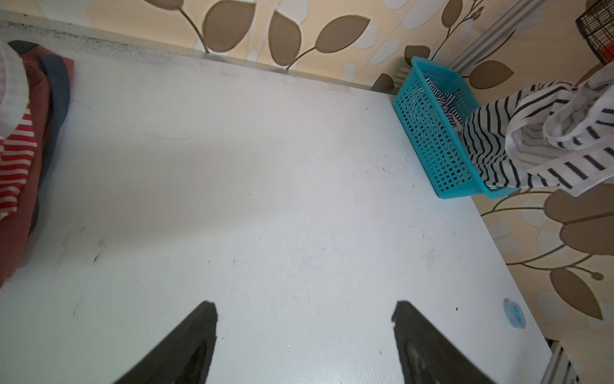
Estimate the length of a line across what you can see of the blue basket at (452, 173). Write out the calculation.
Actual size ≈ 32.3 cm
Edges: (412, 58), (480, 194)
Size in the image = √((480 - 412)² + (194 - 58)²) = 152 px
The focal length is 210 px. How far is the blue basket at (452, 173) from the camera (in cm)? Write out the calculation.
Distance = focal length · actual size / size in the image = 210 · 32.3 / 152 = 44.6 cm
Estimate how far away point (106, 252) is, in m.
0.21
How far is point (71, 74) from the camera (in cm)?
24.6
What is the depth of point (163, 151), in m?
0.27
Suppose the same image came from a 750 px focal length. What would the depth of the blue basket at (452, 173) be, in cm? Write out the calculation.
Distance = focal length · actual size / size in the image = 750 · 32.3 / 152 = 159.4 cm
